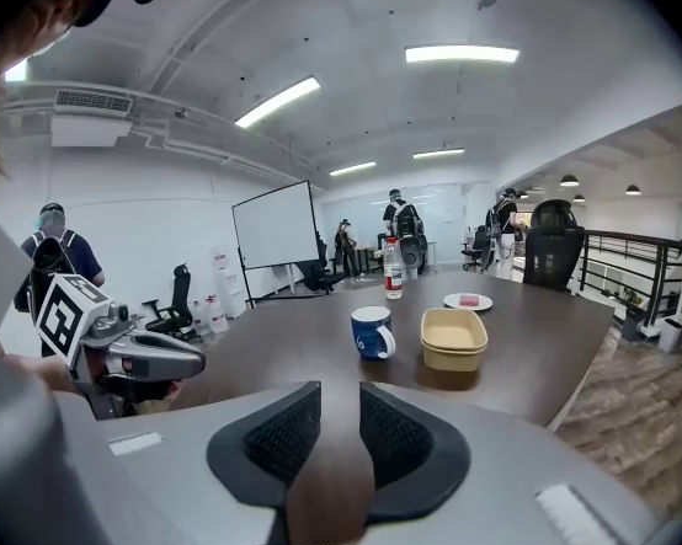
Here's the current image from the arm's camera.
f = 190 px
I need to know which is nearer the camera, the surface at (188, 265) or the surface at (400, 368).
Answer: the surface at (400, 368)
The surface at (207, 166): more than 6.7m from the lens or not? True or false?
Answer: false
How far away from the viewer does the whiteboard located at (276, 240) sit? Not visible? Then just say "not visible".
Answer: 2.28m
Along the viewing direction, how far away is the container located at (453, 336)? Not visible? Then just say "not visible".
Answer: 0.36m
